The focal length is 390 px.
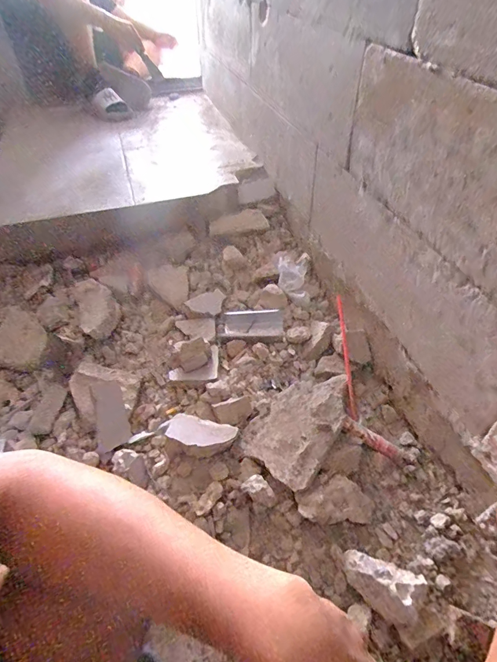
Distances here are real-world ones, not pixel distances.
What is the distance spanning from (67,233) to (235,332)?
18.78 inches

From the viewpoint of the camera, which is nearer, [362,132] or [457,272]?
[457,272]

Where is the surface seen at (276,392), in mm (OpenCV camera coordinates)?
(55, 121, 765)

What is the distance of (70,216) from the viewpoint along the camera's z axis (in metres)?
0.940

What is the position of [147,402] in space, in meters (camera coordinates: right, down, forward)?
(-0.204, 0.145, 0.790)

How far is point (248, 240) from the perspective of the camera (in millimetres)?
1012

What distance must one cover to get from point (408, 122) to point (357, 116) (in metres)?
0.137

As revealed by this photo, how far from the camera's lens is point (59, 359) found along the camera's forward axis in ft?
2.704

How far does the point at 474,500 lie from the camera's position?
619mm

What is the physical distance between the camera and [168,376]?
822 mm

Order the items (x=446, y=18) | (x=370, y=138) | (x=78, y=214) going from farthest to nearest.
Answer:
(x=78, y=214)
(x=370, y=138)
(x=446, y=18)

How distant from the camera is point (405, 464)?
68.1 centimetres

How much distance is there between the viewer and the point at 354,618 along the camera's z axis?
0.550 meters

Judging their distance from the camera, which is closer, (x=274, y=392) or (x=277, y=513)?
(x=277, y=513)

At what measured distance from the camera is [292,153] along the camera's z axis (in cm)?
91.5

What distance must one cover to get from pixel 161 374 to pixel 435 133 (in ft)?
2.104

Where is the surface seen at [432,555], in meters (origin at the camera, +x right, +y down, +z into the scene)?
(0.284, 0.344, 0.600)

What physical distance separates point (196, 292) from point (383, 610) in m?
0.759

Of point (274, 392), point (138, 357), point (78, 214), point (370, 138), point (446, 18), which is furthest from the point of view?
point (78, 214)

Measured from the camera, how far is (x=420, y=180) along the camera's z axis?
543mm

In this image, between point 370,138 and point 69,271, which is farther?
point 69,271

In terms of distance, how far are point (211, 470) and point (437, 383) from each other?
40.2cm

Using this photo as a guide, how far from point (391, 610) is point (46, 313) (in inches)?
34.62
